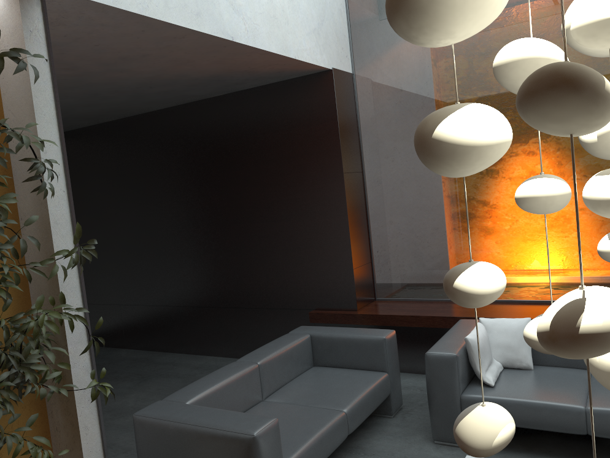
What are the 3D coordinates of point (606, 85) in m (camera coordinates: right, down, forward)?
(0.24, -0.12, 0.43)

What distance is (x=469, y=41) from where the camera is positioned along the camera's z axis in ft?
16.6

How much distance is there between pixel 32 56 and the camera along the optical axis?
8.59 feet

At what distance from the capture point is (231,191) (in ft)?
20.0

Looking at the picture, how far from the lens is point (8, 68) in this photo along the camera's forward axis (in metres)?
2.68

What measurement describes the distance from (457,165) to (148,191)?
21.2 feet

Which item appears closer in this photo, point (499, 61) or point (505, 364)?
point (499, 61)

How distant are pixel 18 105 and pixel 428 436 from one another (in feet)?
11.0

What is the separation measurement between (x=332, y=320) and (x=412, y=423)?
1.55 metres

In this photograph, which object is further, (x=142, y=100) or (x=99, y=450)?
(x=142, y=100)

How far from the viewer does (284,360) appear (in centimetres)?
422

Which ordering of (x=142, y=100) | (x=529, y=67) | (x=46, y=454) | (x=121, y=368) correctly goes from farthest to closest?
(x=121, y=368) → (x=142, y=100) → (x=46, y=454) → (x=529, y=67)

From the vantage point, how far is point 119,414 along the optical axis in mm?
5000

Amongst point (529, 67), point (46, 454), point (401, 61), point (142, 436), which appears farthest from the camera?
point (401, 61)

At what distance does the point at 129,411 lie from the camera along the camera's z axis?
5050 millimetres

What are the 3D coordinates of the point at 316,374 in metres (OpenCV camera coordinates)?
(0.09, 1.16, 4.34)

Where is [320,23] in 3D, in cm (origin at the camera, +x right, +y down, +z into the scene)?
(14, -194, 514)

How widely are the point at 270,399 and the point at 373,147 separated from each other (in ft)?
9.41

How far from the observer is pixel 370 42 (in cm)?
556

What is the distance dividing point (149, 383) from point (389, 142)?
141 inches

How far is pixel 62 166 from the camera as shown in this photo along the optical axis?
2723 millimetres

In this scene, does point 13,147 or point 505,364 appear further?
point 505,364

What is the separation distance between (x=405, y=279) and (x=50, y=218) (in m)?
3.83
